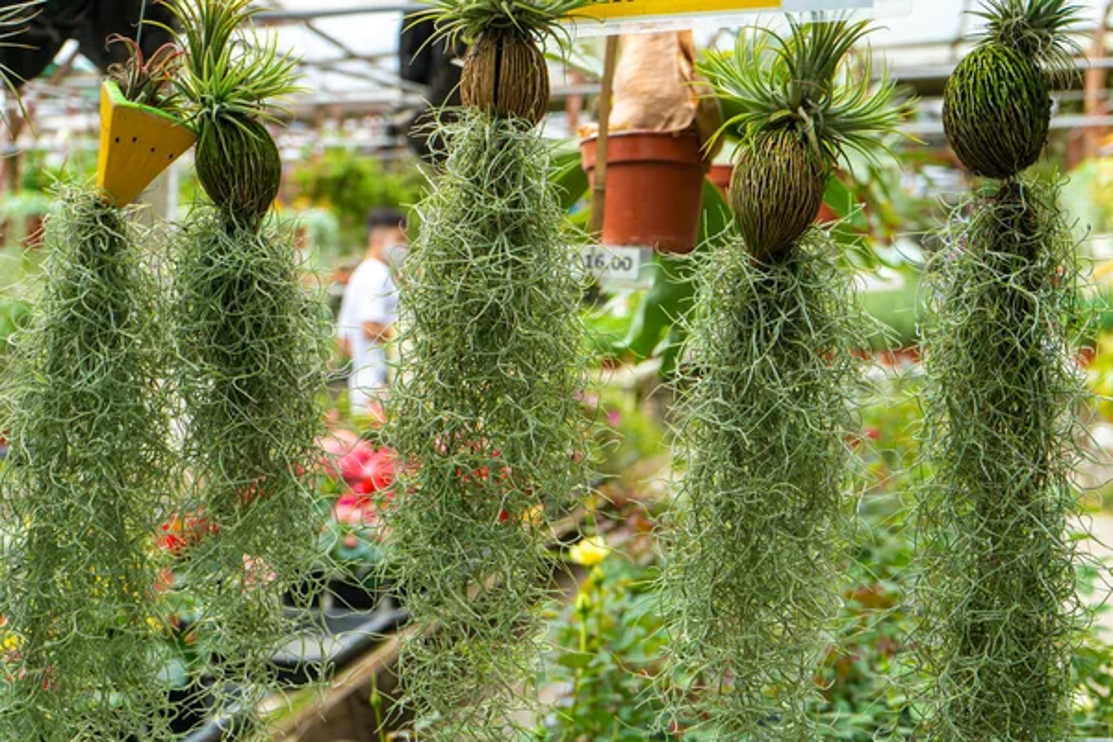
(1) What length does the hanging spanish moss plant seen at [768, 399] have, in feet?
Solution: 1.8 ft
(2) Longest side of the white price tag seen at [618, 264] — how long, in feet?
Solution: 0.2 ft
(3) Which is farther out, the hanging spanish moss plant seen at [768, 399] or the white price tag seen at [618, 264]?
Solution: The white price tag
(4) is the terracotta flower pot seen at [650, 188] thinner than 0.2 ft across
Answer yes or no.
Solution: No
(5) What distance is there between the white price tag seen at [618, 264] and the yellow plastic planter seen at [136, 143], in feet?
Solution: 1.7 ft
(6) Which is nearest the camera out of the terracotta flower pot seen at [650, 188] and the yellow plastic planter seen at [136, 143]?
Solution: The yellow plastic planter
